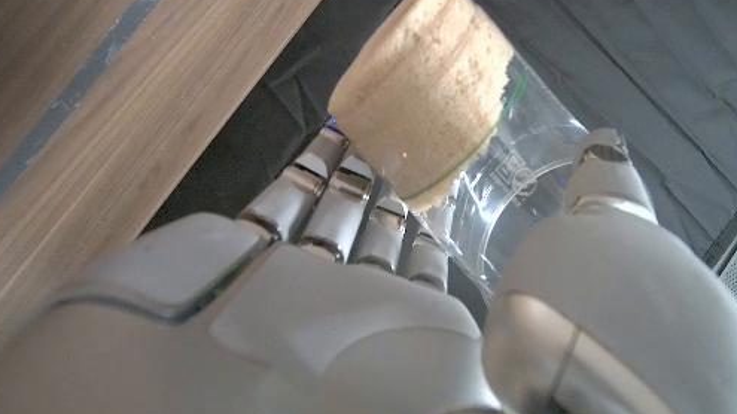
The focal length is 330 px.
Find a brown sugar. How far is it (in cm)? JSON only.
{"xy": [423, 87], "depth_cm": 9.6}
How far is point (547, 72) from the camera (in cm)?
57.1
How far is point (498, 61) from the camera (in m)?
0.10
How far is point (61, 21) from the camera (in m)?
0.18
